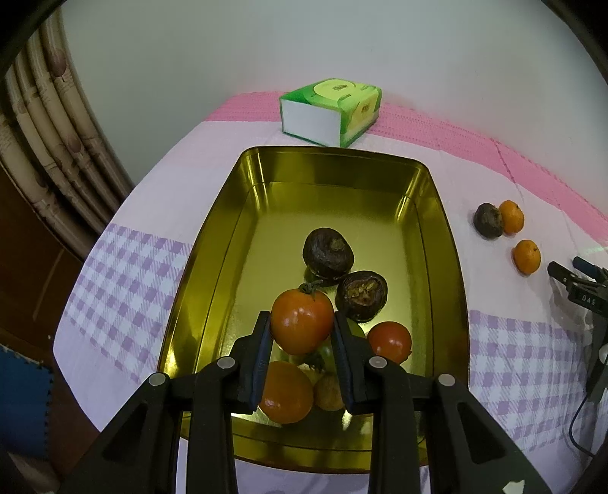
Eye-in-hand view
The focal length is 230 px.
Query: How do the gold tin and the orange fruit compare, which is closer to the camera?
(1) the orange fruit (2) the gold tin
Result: (1)
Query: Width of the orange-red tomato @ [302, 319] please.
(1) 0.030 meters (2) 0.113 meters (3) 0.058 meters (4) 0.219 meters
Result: (1)
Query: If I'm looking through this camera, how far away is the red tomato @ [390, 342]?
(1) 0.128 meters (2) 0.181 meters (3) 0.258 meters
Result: (1)
